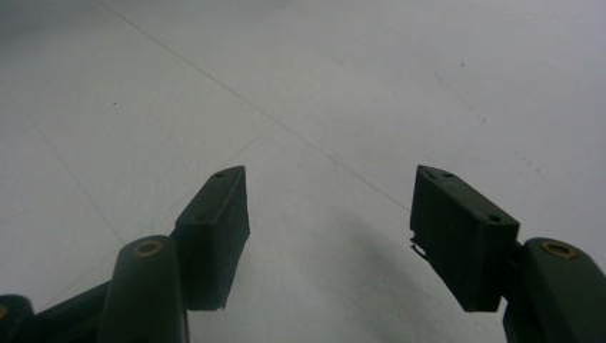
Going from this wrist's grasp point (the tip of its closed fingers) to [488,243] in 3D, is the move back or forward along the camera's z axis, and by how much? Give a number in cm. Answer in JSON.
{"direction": "back", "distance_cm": 4.5}

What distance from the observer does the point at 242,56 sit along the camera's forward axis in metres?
0.20

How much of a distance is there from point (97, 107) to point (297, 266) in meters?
0.15

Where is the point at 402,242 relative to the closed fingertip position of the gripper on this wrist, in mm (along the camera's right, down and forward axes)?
(33, 23, 17)

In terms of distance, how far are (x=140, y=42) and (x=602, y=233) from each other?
28.2cm

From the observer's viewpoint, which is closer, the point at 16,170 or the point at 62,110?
the point at 16,170

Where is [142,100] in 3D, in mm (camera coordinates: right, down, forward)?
(-96, -42, 186)

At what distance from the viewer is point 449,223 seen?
7.9cm

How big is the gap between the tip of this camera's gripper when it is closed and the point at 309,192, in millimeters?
33

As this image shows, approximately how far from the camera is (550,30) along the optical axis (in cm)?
20.4

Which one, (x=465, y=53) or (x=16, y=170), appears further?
(x=465, y=53)

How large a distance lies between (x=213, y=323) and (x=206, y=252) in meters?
0.06

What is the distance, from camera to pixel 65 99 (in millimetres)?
191

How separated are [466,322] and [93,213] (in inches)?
6.48

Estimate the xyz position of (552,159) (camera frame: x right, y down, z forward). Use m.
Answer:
(0.120, -0.006, 0.148)

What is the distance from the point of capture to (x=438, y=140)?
158mm

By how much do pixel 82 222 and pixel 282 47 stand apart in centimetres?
15.3

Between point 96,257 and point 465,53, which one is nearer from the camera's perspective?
point 96,257

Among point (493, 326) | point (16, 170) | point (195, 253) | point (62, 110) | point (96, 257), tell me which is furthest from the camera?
point (62, 110)

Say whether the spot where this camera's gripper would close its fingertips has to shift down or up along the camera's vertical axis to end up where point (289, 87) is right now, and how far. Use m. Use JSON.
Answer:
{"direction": "up", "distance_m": 0.056}

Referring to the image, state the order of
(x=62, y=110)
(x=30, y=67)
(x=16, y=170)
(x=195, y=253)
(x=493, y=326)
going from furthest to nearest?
(x=30, y=67), (x=62, y=110), (x=16, y=170), (x=493, y=326), (x=195, y=253)

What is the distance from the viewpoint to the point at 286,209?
0.14 m

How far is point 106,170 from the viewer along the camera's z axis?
15.8cm

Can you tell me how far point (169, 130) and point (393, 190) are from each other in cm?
12.3

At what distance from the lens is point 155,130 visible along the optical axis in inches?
6.77

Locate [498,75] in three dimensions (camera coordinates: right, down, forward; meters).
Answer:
(0.116, -0.057, 0.183)

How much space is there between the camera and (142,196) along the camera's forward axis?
0.15m
